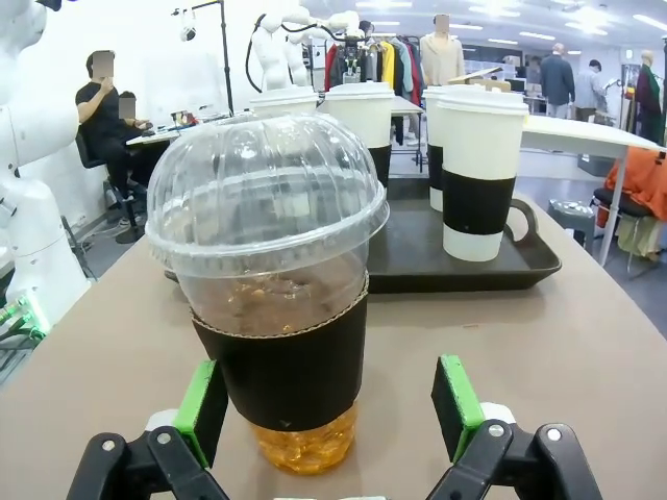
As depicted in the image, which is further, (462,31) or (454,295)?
(462,31)

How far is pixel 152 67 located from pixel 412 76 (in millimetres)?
2535

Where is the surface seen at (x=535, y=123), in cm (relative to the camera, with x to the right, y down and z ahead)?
(92.8, -63.4, 149.3)

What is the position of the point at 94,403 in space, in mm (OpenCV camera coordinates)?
(-179, 107, 228)

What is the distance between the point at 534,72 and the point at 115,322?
6.390m

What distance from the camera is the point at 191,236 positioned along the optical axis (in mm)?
110

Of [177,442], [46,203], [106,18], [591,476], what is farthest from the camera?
[106,18]

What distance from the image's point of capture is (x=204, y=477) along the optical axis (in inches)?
2.93

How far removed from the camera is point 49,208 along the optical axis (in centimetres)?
48.3

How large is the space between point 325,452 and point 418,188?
1.493 ft

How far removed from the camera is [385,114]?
44.8 cm

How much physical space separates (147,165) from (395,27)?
428.7cm

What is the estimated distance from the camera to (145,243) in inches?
19.04

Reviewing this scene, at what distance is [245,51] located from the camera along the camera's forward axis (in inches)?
84.33

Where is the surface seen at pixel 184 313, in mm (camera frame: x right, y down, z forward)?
(-139, 49, 333)

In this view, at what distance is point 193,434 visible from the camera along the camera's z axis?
0.311 ft

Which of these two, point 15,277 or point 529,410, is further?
point 15,277

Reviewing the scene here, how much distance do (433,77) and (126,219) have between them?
341.5 centimetres

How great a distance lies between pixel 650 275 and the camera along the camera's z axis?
185.3 cm

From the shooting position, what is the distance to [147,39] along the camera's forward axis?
227.3cm

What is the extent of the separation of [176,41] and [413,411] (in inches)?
99.25

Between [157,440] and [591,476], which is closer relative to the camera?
[591,476]

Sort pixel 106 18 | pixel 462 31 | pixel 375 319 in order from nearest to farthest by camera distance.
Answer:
pixel 375 319, pixel 106 18, pixel 462 31
